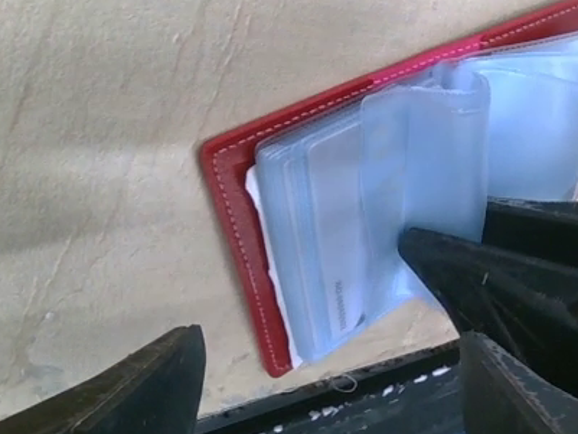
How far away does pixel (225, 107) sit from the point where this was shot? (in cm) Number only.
17.4
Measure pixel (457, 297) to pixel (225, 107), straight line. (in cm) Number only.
9.7
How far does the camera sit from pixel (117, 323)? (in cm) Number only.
19.1
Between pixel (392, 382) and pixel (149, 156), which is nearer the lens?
pixel (149, 156)
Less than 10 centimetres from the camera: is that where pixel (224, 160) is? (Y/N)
N.
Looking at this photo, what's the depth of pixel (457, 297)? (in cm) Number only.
20.1
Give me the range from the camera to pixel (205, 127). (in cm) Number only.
17.4
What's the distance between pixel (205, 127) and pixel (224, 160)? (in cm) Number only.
1.1
